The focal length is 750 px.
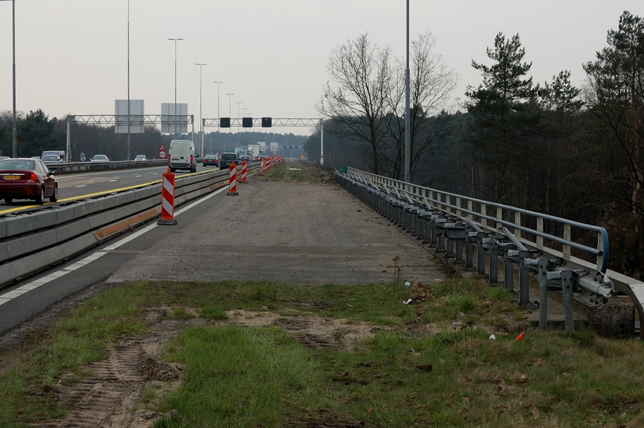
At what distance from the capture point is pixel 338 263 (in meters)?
13.7

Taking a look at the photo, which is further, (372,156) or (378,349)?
(372,156)

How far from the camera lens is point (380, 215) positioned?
25.2 metres

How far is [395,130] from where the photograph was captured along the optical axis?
65.4 metres

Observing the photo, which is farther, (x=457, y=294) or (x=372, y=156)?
(x=372, y=156)

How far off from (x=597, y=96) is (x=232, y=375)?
30.5 m

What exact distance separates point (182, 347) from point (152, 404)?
5.48 ft

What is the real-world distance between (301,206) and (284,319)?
1930 cm

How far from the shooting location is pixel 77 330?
7750 mm

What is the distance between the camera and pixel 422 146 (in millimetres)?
57562

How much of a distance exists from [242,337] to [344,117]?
5303 cm

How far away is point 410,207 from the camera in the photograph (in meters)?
18.6

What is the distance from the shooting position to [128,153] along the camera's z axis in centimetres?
7756

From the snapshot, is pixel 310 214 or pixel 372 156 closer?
pixel 310 214

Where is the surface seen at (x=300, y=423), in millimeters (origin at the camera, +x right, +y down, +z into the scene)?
(-150, 1474, 5234)

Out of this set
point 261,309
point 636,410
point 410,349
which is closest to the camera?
point 636,410

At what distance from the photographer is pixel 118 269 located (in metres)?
12.3

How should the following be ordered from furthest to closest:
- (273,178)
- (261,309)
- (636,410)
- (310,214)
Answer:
1. (273,178)
2. (310,214)
3. (261,309)
4. (636,410)

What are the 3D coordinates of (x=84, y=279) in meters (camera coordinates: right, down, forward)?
(-3.58, 0.98, 11.24)

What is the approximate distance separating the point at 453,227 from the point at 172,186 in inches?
371

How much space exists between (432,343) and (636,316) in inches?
88.9

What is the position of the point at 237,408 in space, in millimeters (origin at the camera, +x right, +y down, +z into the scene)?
(-615, 1416, 5434)

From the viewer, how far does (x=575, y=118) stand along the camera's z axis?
6150cm
